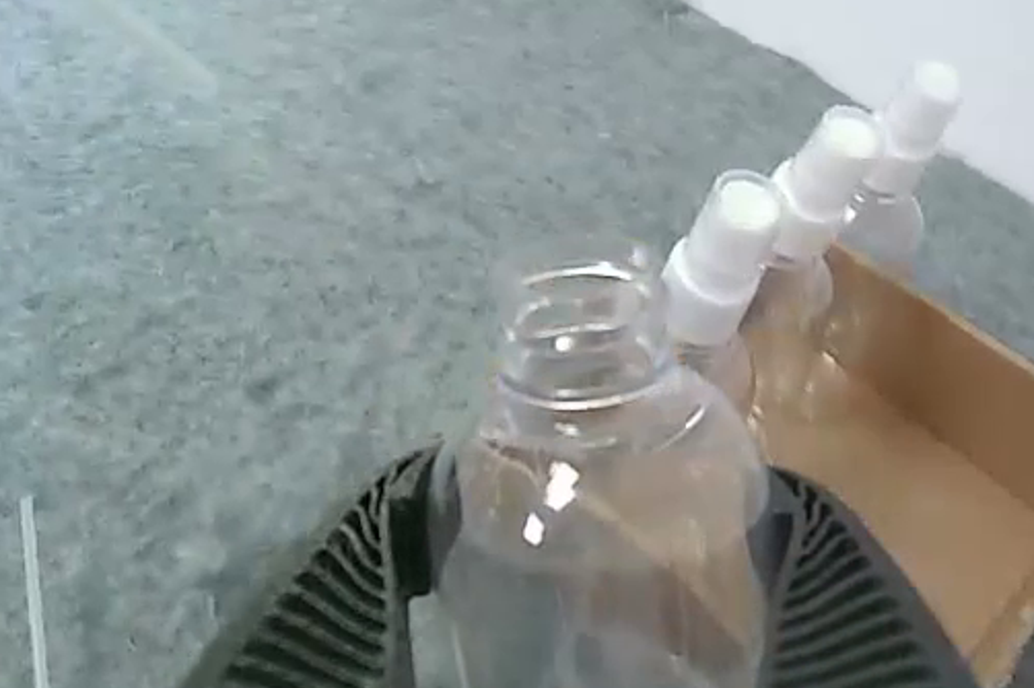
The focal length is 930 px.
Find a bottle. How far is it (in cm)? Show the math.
Pixel: (600, 501)
Endpoints: (429, 514), (761, 514)
Size in the image = 761 − 429 = 332 px
True size ≈ 4.3 cm
Depth = focal length × true size / size in the image = 930 × 4.3 / 332 = 12.0 cm
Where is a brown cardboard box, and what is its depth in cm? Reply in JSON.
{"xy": [975, 464], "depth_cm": 35.2}
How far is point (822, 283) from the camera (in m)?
0.288
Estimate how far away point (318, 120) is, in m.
0.451
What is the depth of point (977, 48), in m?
0.471
